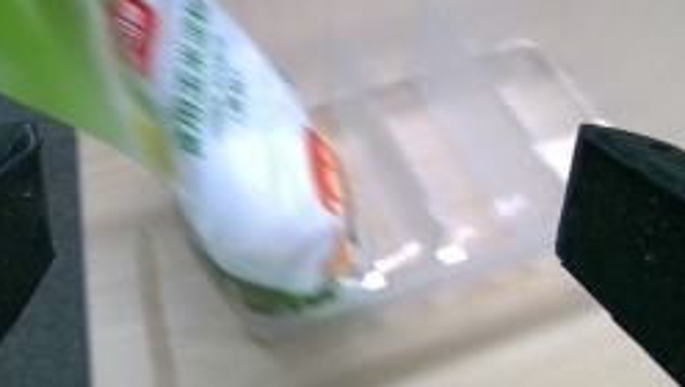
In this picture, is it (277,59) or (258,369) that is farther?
(277,59)

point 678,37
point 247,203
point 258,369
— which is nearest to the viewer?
point 247,203

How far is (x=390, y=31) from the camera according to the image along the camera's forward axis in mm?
320

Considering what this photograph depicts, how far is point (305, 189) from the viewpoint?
0.221 m

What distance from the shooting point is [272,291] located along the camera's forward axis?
8.34 inches

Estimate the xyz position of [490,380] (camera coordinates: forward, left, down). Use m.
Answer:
(0.267, -0.060, 0.078)

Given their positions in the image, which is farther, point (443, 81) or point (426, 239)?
point (443, 81)

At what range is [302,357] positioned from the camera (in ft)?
0.879

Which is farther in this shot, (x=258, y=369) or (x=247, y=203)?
(x=258, y=369)

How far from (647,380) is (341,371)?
126 millimetres

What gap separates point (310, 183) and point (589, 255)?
0.136 m

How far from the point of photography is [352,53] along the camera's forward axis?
0.303 metres

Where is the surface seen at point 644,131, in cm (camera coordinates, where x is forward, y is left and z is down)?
(32.0, -14.9, -3.2)

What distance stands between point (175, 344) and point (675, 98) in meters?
0.257

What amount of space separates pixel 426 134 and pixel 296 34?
0.296ft

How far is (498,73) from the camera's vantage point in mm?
358

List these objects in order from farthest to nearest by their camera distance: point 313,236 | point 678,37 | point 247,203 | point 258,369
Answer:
1. point 678,37
2. point 258,369
3. point 313,236
4. point 247,203

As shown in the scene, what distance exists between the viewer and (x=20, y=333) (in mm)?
883

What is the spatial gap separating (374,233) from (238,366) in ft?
0.292

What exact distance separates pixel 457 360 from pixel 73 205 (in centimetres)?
90.2

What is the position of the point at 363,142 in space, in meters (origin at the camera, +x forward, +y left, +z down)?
(0.312, -0.009, -0.027)

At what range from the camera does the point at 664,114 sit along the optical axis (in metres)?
0.306

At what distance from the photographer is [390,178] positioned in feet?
0.964
